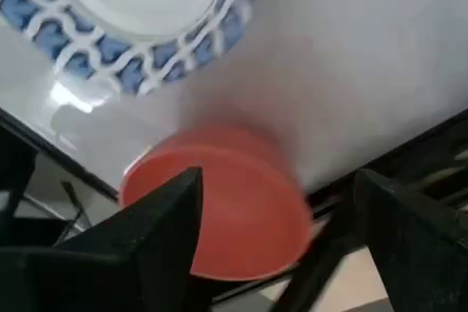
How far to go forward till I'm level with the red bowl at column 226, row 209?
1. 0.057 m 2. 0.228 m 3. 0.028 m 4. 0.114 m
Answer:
2.
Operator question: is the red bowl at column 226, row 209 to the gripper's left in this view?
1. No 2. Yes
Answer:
2.
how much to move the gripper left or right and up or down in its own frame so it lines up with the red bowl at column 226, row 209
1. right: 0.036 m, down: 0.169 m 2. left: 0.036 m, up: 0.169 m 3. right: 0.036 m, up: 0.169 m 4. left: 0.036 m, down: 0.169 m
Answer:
4.
